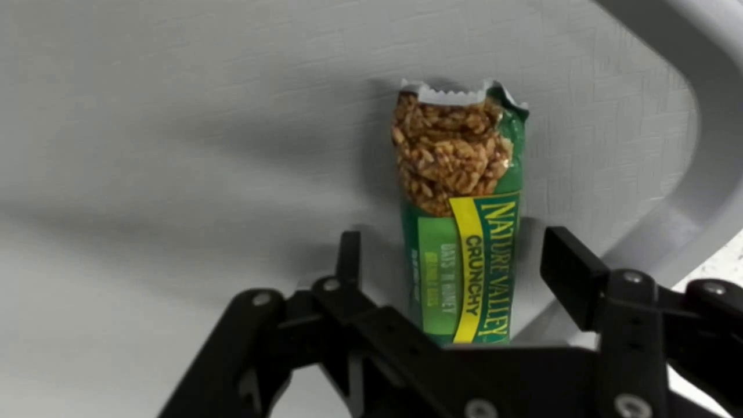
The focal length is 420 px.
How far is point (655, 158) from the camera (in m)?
0.16
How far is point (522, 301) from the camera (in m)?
0.19
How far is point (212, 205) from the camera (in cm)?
17.6
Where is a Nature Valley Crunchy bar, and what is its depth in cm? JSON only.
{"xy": [457, 129], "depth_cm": 13.9}
